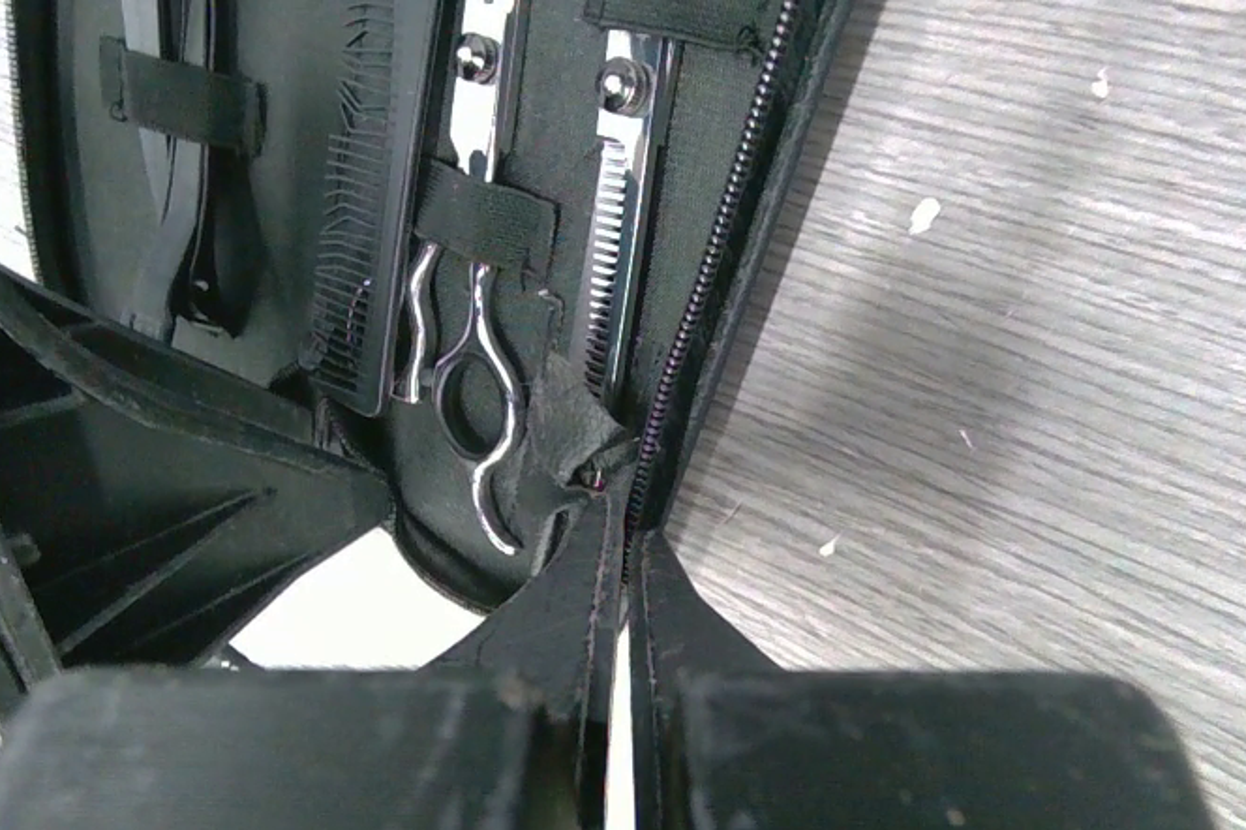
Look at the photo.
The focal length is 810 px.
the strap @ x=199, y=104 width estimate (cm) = 1.6
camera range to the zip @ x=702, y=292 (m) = 0.143
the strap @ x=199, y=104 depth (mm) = 182
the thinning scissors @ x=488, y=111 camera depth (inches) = 6.2
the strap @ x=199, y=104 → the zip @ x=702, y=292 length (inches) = 5.0
